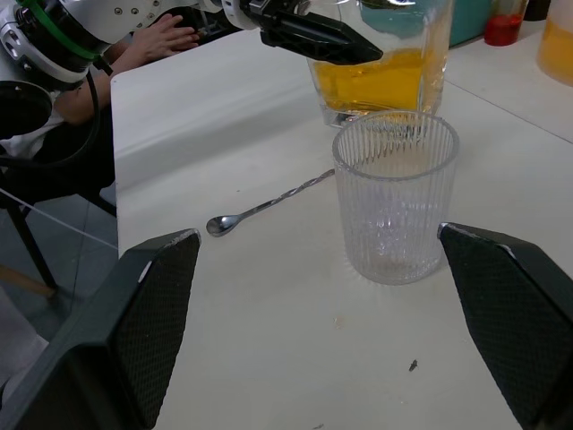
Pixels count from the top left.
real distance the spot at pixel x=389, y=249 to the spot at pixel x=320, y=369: 8 cm
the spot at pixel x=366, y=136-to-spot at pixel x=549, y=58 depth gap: 15 cm
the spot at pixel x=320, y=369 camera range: 21 cm
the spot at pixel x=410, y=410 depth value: 18 cm
